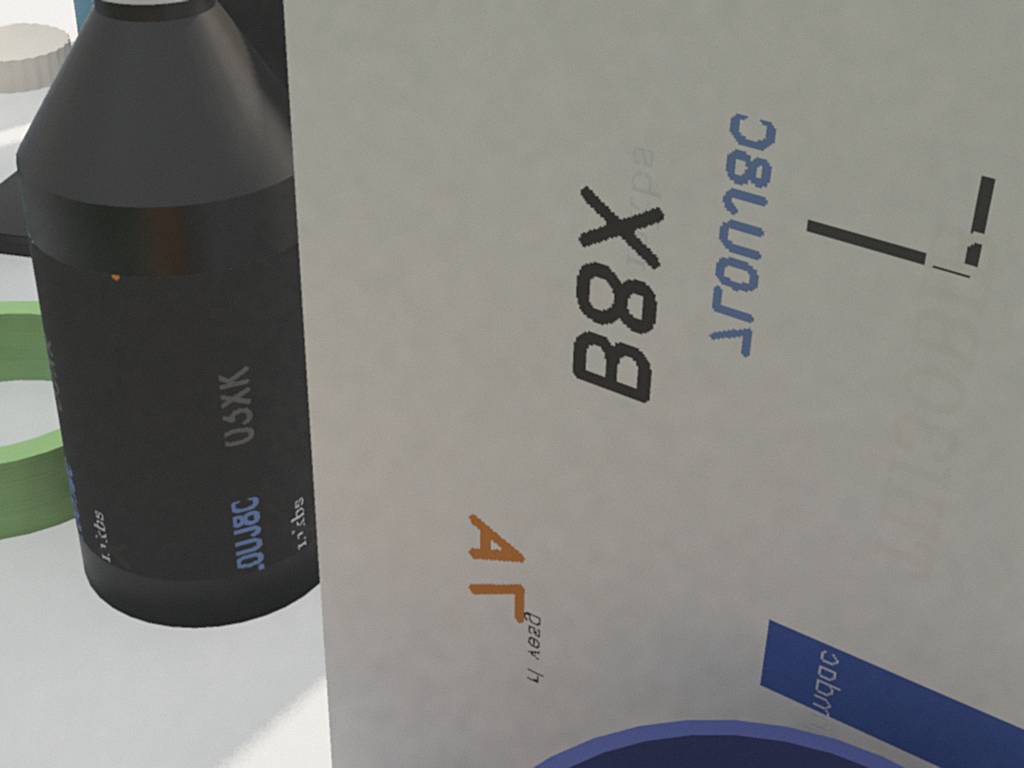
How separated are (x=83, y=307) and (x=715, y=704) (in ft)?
0.55

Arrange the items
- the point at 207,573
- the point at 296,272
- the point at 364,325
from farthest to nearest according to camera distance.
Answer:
1. the point at 207,573
2. the point at 296,272
3. the point at 364,325

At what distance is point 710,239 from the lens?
206 millimetres

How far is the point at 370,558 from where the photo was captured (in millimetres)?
283

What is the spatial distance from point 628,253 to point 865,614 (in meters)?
0.06

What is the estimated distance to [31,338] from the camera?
0.46 metres

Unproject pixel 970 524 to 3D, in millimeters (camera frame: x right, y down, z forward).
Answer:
(62, 19, 201)

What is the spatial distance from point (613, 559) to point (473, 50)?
0.09 meters

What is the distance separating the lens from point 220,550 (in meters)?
0.36

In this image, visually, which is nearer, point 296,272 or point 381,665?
point 381,665

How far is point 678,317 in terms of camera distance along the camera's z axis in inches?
8.48

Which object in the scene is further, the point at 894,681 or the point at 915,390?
the point at 894,681

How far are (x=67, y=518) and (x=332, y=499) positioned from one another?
15.3 centimetres

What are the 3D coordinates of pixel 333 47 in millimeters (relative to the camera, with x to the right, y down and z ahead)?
(-28, -53, 232)

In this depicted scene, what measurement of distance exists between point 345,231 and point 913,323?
0.10 m

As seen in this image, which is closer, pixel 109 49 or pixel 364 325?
pixel 364 325

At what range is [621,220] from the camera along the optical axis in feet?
0.70

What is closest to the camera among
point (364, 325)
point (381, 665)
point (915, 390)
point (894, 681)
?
point (915, 390)

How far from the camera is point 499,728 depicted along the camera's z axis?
282 mm

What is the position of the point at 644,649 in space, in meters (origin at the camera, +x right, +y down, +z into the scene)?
(0.022, 0.044, 0.249)

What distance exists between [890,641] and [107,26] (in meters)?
0.20

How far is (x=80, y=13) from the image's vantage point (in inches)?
27.71

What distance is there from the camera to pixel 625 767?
209mm
